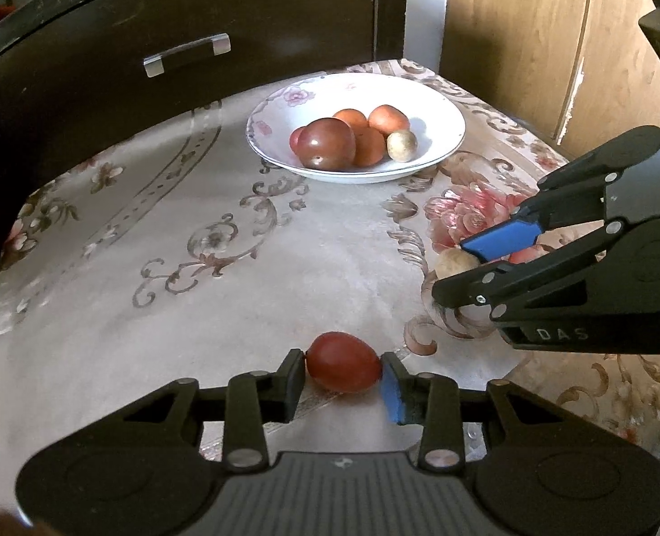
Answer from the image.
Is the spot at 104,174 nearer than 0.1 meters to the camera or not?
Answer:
No
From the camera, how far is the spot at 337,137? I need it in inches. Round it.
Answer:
8 inches
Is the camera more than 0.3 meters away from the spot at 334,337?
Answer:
No
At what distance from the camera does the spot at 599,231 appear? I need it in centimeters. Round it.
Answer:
9 centimeters
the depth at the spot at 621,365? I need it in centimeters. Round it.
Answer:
15 centimeters
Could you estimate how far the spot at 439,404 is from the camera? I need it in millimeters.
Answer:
81 millimeters
